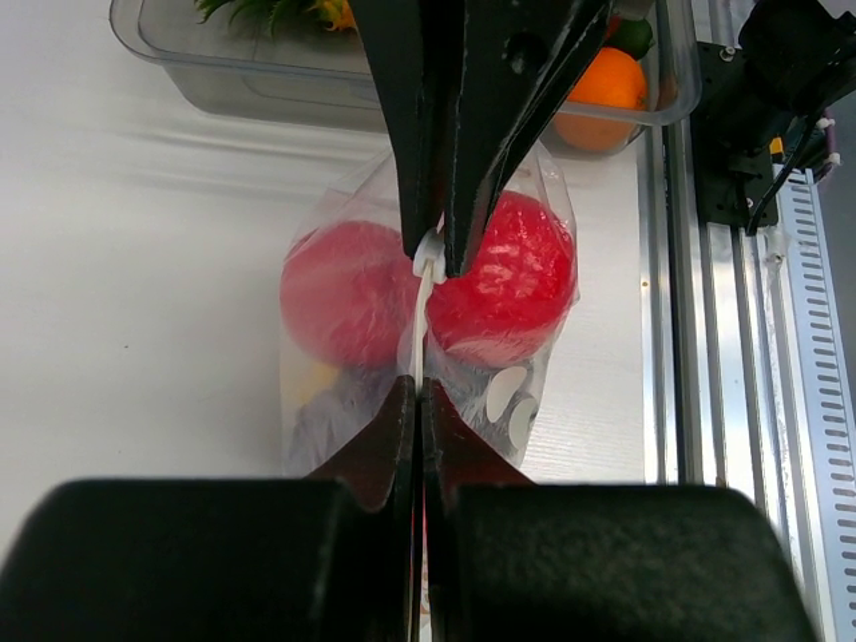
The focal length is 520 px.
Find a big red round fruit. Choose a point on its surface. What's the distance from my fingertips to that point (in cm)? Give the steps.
Where the fingertips would meet: at (423, 393), depth: about 14.9 cm
Big red round fruit: at (491, 317), depth: about 20.0 cm
Forward = object depth - fingertip depth = 20.0 - 14.9 = 5.1 cm
Right of the fingertips: about 2.5 cm
Down from the fingertips: about -2.2 cm
Total distance = sqrt(forward^2 + right^2 + down^2) = sqrt(5.1^2 + 2.5^2 + (-2.2)^2) = 6.1 cm
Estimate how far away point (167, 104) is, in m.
0.43
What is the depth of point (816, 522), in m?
0.38
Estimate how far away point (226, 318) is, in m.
0.38
